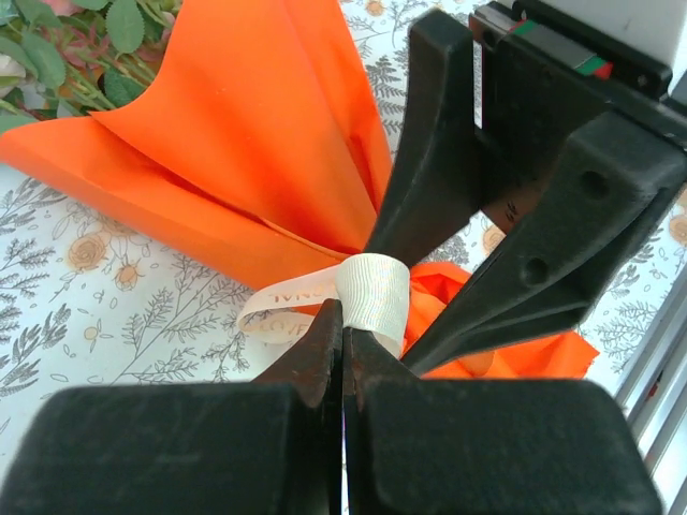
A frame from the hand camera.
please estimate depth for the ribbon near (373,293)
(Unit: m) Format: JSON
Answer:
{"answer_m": 0.123}
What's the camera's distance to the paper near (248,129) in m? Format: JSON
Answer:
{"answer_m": 0.307}
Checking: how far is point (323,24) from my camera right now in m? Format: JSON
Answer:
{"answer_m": 0.369}
